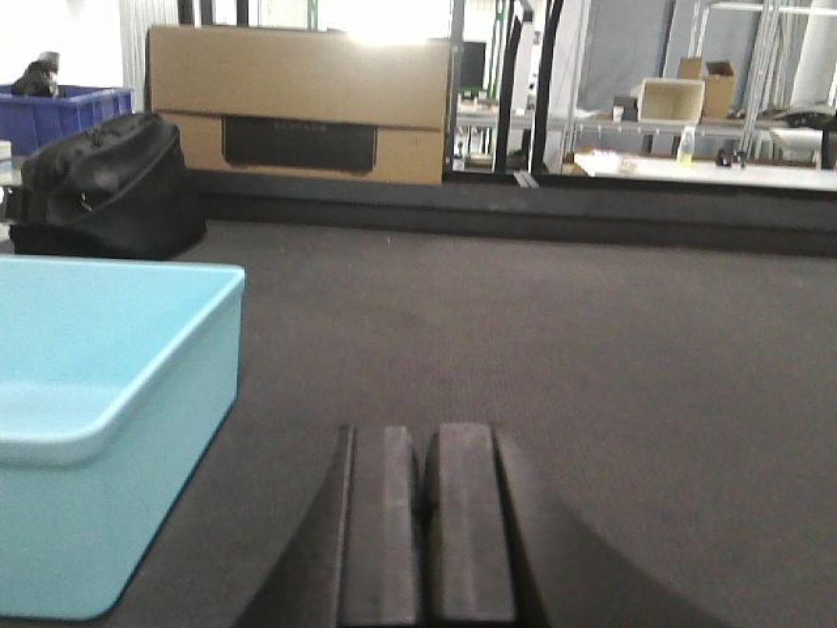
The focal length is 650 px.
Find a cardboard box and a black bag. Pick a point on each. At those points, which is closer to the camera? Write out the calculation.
Cardboard box: at (301, 104), depth: about 104.0 cm
Black bag: at (111, 192), depth: about 76.7 cm
Depths: 76.7 < 104.0
Closer to the camera: black bag
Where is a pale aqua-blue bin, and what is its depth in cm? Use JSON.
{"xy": [120, 349], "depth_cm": 49.4}
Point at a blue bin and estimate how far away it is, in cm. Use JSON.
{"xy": [33, 121], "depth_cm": 161.9}
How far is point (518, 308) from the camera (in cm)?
73.2
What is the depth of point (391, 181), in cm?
105.0
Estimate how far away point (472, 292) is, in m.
0.775
